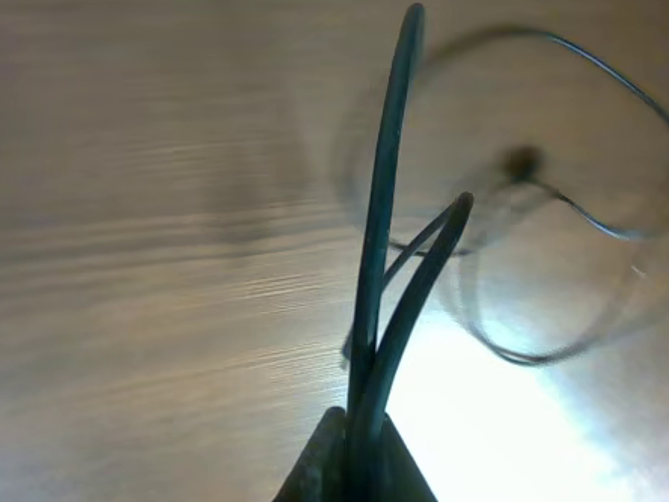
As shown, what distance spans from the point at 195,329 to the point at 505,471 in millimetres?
265

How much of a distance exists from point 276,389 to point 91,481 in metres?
0.12

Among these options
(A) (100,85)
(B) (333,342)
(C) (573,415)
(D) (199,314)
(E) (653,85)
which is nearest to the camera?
(A) (100,85)

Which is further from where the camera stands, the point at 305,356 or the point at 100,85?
the point at 305,356

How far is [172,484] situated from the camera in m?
0.32

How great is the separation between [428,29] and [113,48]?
0.19m

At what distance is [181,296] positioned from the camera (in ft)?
1.00

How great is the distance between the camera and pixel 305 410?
0.34 meters

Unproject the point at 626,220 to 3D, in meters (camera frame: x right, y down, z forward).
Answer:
(0.229, -0.024, 0.370)

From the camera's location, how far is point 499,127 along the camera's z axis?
1.101 ft

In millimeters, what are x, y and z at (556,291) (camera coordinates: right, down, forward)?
(171, 31, 365)

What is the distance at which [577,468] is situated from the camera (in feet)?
1.30

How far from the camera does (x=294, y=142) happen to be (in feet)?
1.01

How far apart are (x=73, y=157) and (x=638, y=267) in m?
0.41

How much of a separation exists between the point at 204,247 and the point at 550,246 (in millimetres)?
248

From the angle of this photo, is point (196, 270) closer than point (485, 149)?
Yes

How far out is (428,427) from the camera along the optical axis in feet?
1.18

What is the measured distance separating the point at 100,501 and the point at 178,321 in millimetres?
125

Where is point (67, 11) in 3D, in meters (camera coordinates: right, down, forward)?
(-0.145, -0.130, 0.272)

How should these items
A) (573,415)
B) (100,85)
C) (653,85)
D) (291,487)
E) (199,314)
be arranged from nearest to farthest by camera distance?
1. (291,487)
2. (100,85)
3. (199,314)
4. (653,85)
5. (573,415)

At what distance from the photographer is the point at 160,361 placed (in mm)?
309

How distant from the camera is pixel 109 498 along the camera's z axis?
0.32 metres
